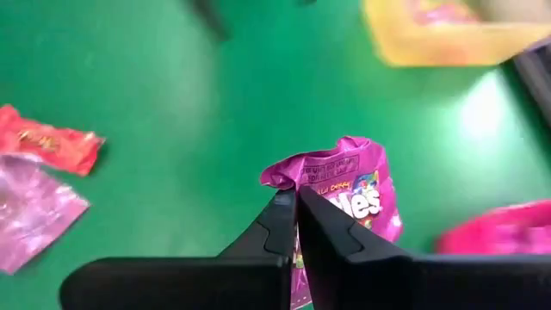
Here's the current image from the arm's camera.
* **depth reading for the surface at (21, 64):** 249 mm
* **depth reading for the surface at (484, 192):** 265 mm
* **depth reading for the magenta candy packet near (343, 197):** 115 mm
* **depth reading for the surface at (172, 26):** 293 mm
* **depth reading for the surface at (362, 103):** 287 mm
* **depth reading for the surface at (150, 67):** 268 mm
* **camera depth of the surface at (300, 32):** 316 mm
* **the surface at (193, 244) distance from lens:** 209 mm
